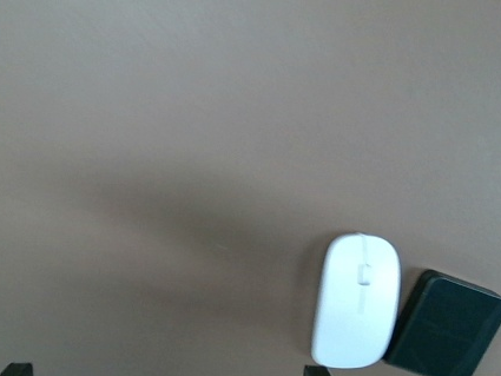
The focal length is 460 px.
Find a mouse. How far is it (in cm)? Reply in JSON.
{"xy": [354, 301], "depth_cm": 34.6}
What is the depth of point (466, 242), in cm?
36.1
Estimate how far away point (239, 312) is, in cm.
37.1
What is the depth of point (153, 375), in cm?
38.3
